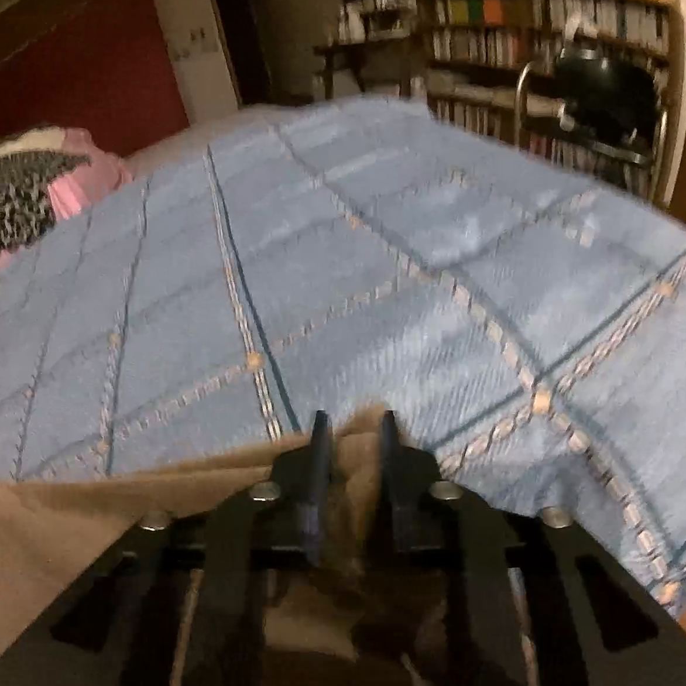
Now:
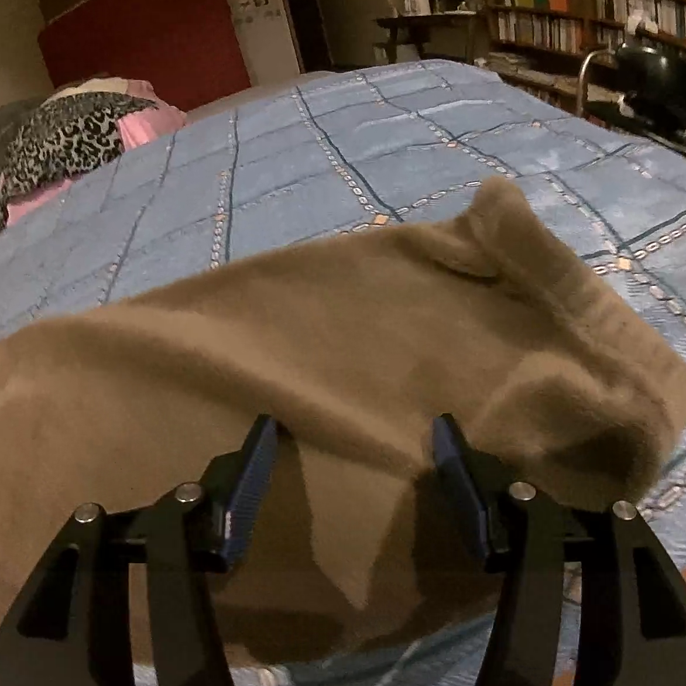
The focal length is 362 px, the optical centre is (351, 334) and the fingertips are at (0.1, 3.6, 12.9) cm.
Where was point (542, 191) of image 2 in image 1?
[443, 307]
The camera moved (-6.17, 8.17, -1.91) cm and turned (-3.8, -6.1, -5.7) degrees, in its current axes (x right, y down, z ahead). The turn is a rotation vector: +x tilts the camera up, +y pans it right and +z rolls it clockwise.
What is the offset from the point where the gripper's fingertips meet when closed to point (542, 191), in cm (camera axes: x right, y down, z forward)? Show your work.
Same point in image 1: (443, 307)
Lens distortion: too large to triangulate
Estimated depth ≈ 23.3 cm
Right of the camera ≈ 14.6 cm
Down from the camera ≈ -10.9 cm
Offset = (right, down, depth) - fingertips = (14.6, -10.9, 23.3) - (0.1, 3.6, 12.9) = (14.5, -14.5, 10.4) cm
Between the fingers? no
